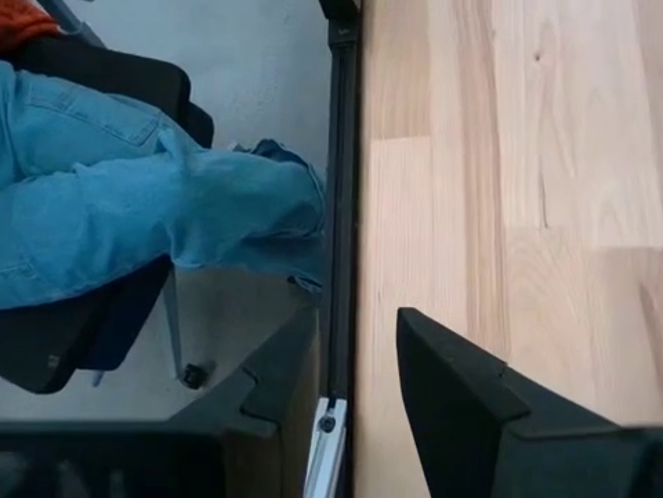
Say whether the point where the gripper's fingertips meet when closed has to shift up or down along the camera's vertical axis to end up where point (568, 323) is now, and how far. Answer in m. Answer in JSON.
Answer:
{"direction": "down", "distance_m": 0.026}

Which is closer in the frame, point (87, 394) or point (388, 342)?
point (388, 342)

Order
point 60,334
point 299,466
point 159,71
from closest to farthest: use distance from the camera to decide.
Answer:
point 299,466 < point 60,334 < point 159,71

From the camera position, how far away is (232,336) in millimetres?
1135

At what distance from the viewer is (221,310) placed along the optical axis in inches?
45.55

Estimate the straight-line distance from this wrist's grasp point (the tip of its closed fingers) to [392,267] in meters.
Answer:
0.20

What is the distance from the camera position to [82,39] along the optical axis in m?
0.80

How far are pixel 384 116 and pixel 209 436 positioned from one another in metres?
0.32

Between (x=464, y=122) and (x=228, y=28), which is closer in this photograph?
(x=464, y=122)

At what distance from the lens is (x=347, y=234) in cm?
30.8

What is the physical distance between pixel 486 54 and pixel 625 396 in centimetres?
23.7

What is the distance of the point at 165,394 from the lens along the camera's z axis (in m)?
1.09

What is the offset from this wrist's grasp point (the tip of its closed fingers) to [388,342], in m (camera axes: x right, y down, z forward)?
(0.029, 0.042, 0.184)

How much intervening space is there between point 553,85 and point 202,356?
104.1cm

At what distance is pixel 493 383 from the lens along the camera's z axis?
67 mm

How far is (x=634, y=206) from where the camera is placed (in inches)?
10.89

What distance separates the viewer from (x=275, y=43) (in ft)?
4.37

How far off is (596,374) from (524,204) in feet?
0.36

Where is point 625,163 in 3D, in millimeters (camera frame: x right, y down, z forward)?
(184, -53, 283)

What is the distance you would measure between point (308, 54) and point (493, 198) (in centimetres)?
114.6

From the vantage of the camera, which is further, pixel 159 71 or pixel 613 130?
pixel 159 71

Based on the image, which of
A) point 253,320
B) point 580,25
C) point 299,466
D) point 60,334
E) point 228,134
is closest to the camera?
point 299,466

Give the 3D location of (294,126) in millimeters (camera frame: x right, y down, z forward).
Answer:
(-103, -343, 1258)

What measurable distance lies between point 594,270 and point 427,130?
0.460ft

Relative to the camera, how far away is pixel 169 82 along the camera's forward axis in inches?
28.94

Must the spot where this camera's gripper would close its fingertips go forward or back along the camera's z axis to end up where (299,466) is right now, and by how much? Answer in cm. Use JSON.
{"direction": "back", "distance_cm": 4.6}

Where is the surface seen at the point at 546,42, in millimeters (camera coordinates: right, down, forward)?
(148, -143, 311)
